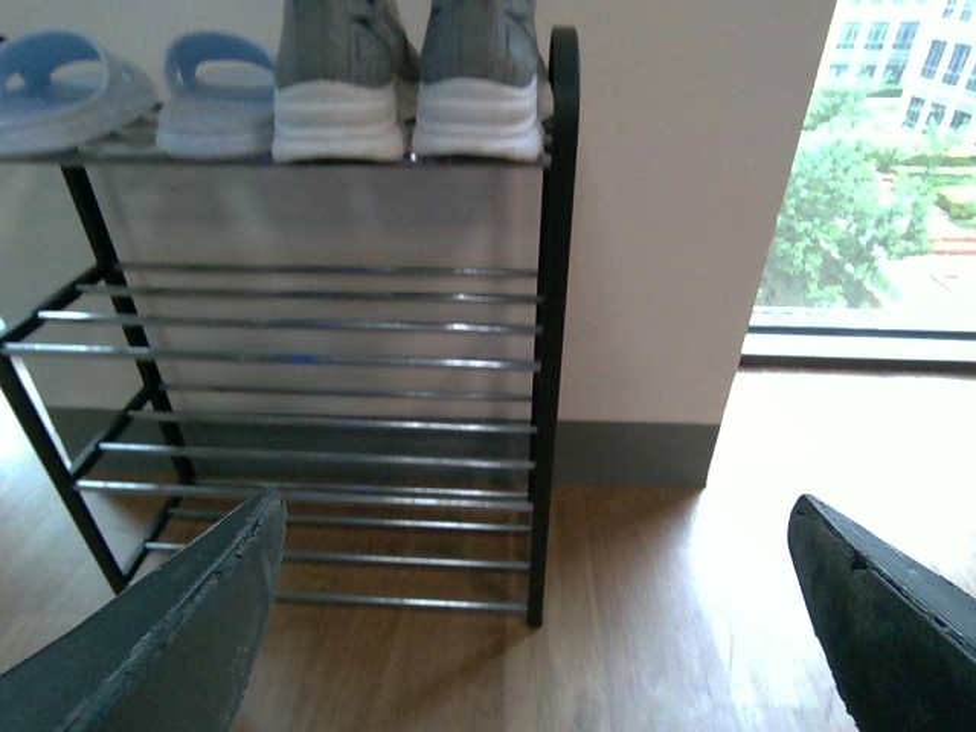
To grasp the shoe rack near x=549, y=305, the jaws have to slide right.
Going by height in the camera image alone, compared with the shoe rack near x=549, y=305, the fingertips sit lower.
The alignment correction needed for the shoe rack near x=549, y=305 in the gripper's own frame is 39 mm to the right and 125 mm down.
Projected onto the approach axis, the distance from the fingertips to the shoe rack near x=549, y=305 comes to 368 mm.
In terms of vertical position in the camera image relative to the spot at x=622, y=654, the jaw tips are further up.
